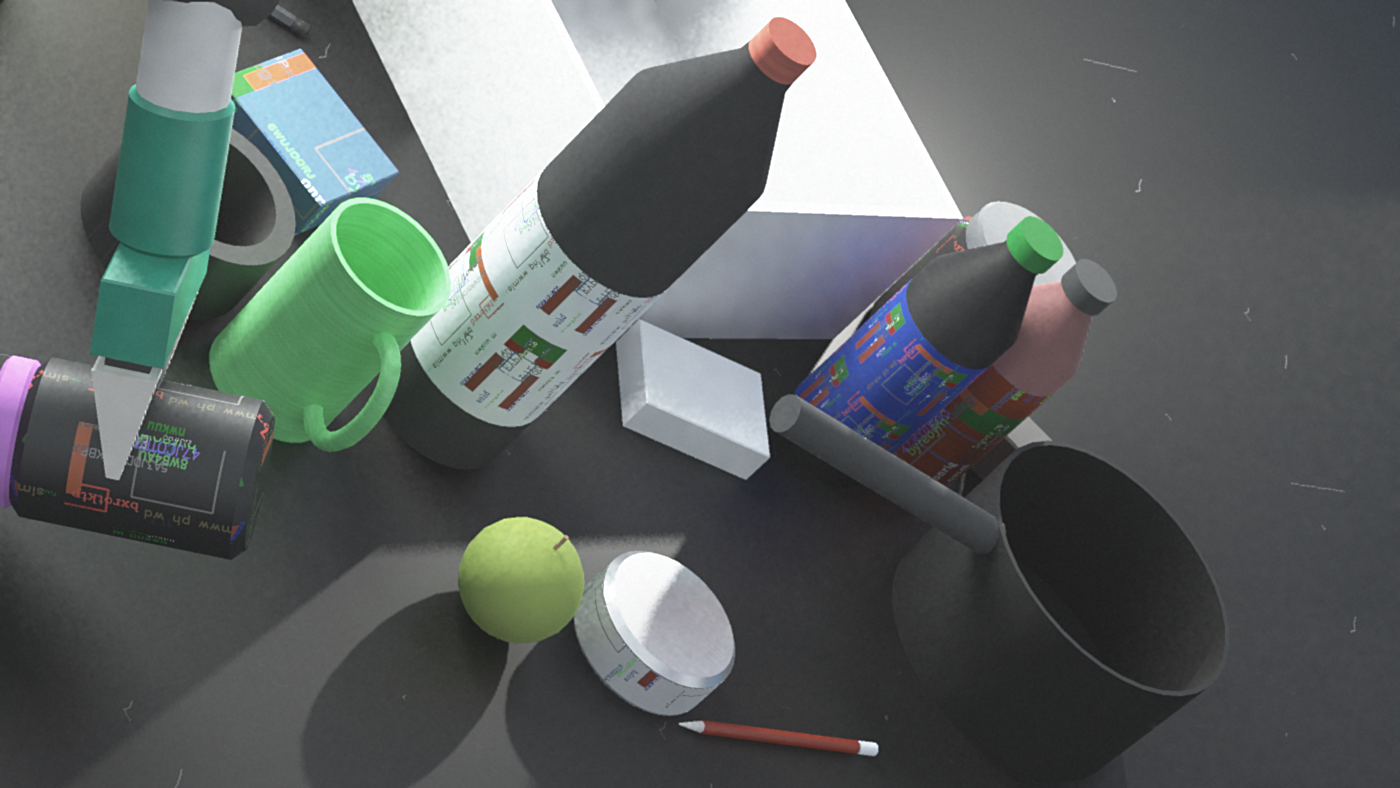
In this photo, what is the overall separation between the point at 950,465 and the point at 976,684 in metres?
0.162

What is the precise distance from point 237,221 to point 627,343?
265mm

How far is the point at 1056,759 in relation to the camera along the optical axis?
8.396 ft

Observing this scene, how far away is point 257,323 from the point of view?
2314 mm

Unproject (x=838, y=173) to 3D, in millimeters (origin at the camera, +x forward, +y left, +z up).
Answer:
(2693, -81, 129)

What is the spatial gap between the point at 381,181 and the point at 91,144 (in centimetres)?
17.1

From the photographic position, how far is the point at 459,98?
8.354 ft

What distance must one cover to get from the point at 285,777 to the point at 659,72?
39.8 cm

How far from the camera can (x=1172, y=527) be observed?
2.637m

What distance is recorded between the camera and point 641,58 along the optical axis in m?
2.749

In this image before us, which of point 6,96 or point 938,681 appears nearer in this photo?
point 6,96

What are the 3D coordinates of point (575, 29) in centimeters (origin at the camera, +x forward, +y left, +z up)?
(272.3, 7.4, 21.5)

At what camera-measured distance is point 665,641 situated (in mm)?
2380

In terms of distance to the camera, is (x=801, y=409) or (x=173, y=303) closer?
(x=173, y=303)

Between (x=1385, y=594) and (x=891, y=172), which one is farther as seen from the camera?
(x=1385, y=594)

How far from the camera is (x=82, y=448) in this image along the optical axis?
210.5cm

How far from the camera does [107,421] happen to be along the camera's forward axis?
2079 millimetres
